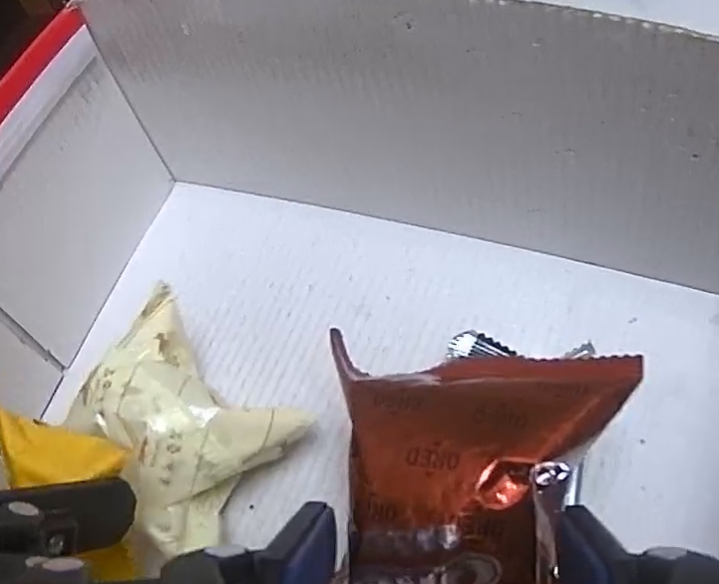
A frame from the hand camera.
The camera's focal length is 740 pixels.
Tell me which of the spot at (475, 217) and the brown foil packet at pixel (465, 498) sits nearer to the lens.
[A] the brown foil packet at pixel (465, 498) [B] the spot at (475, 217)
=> A
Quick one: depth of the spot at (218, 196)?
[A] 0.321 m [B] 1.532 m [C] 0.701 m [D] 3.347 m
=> A
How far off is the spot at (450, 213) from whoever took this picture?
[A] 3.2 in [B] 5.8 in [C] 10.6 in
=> C
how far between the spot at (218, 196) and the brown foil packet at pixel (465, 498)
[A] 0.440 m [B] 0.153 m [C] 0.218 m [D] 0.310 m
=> C
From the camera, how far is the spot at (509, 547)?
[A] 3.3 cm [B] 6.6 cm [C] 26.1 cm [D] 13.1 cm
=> D
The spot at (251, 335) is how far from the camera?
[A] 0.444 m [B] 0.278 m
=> B
